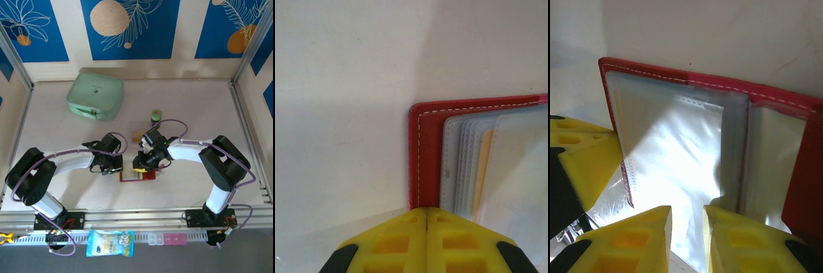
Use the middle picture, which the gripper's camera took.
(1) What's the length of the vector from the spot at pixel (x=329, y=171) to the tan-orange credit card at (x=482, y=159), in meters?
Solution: Approx. 0.056 m
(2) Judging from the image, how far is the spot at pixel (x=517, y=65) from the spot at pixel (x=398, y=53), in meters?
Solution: Approx. 0.049 m
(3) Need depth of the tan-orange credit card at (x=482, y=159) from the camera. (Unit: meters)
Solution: Approx. 0.086 m
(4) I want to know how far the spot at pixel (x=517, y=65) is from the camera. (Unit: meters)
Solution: Approx. 0.086 m
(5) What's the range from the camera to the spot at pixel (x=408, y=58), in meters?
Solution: Approx. 0.071 m
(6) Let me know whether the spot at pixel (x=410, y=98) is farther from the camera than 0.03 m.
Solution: Yes
